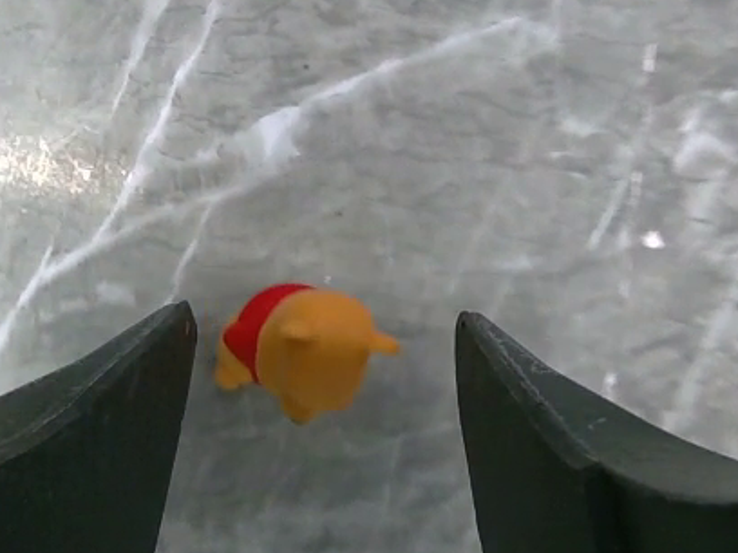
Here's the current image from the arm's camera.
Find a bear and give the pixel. column 299, row 349
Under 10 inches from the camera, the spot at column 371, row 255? yes
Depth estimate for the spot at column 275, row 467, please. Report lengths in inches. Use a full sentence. The spot at column 275, row 467 sits 7.2 inches from the camera.
